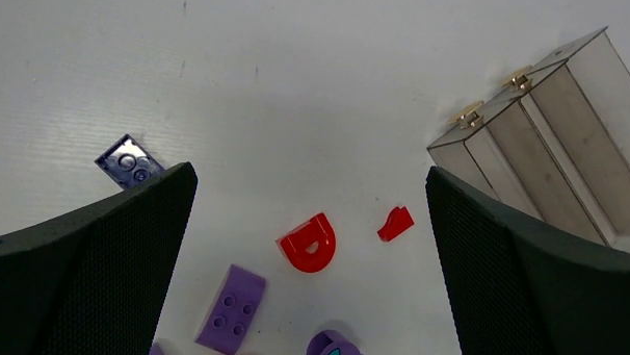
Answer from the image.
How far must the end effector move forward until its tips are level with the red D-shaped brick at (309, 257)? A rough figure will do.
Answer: 5 cm
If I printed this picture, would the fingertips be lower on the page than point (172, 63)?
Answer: Yes
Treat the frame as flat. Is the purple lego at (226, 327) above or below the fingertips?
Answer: Below
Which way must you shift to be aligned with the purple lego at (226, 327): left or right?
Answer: Left
